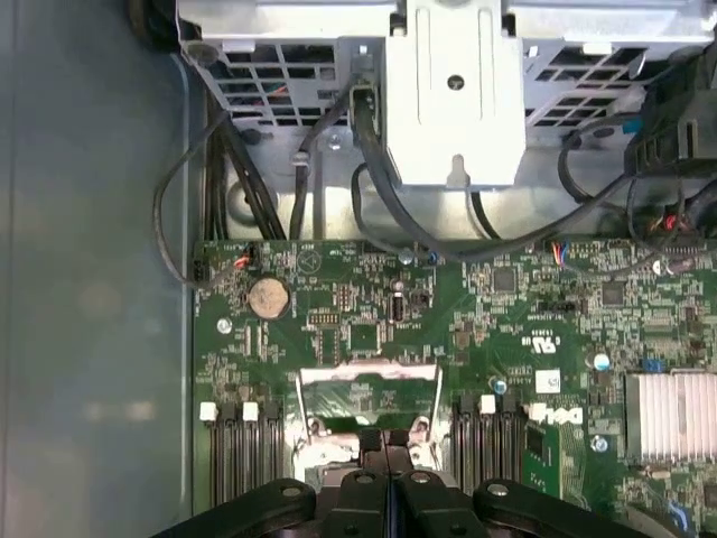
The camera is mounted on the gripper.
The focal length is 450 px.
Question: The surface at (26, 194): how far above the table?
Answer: 3.8 cm

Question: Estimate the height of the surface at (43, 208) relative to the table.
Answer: 3.2 cm

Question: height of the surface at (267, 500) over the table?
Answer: 4.3 cm

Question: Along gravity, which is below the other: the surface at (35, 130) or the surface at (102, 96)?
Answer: the surface at (102, 96)

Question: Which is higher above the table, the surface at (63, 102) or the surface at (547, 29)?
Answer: the surface at (63, 102)

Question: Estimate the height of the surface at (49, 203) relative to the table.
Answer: 2.9 cm

